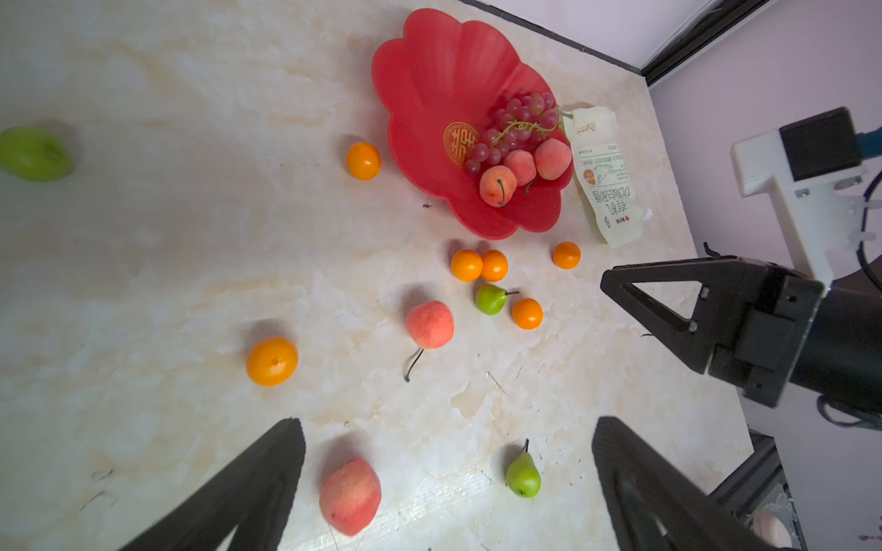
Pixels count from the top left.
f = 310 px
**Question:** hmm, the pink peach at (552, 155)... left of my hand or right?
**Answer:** right

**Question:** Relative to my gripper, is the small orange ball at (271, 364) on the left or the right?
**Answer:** left

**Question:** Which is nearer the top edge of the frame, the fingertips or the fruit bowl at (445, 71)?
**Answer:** the fruit bowl at (445, 71)

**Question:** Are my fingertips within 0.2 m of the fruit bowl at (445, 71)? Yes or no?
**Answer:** no

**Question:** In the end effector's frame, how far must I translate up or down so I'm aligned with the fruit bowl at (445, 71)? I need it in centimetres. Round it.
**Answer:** 11 cm up

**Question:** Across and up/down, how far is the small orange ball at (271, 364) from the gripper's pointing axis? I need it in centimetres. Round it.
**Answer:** 12 cm left, then 7 cm down

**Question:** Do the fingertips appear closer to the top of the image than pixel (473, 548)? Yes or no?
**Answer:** yes

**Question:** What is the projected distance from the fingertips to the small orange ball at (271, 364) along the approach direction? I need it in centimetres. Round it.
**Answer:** 10 cm

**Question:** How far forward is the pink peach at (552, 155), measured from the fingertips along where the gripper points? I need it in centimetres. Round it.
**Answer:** 31 cm

